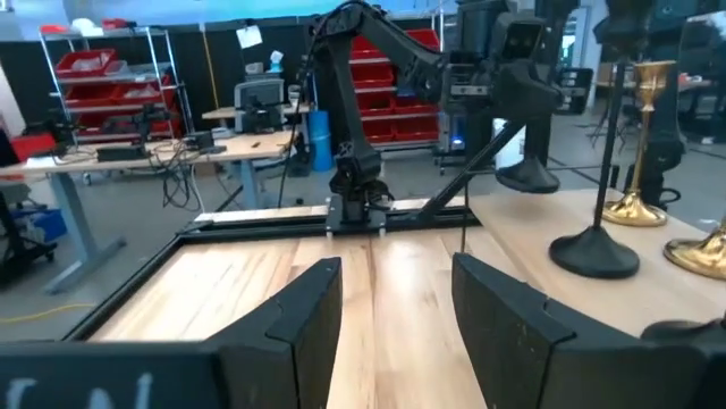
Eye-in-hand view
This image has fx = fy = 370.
**Question:** Is the brass candle stick holder @ (x=626, y=211) positioned less than 630 millimetres from the arm's fingertips? True or false?
**Answer:** True

